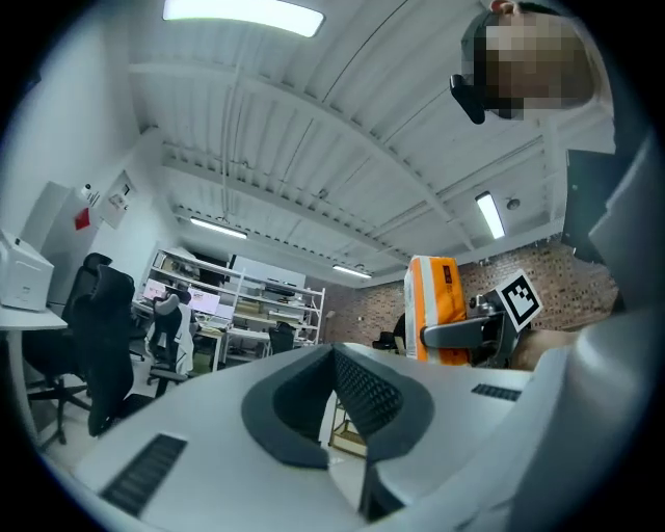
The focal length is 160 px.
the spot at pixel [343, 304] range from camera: 799 centimetres
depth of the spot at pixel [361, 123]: 169 centimetres
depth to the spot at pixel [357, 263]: 621 centimetres
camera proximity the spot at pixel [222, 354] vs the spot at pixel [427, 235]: the spot at pixel [222, 354]
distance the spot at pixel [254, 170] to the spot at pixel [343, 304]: 700 centimetres
